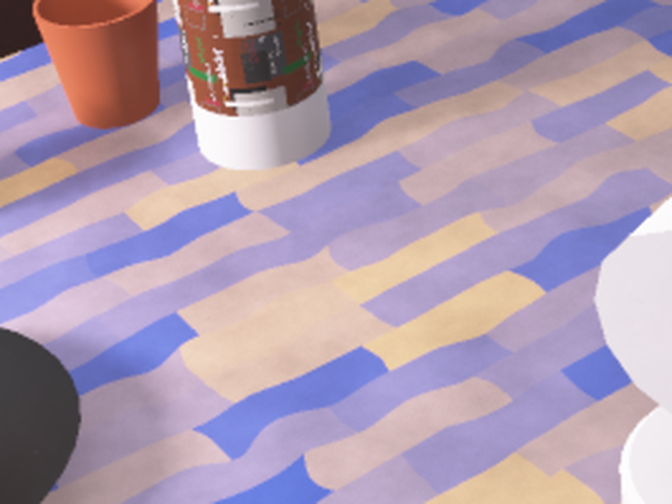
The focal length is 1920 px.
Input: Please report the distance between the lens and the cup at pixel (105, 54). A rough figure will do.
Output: 1.3m
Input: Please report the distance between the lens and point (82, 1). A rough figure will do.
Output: 1.3m
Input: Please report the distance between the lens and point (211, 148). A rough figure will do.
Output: 1.2m
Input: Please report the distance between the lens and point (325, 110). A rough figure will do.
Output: 1.2m
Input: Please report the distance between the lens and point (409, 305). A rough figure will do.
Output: 1.1m
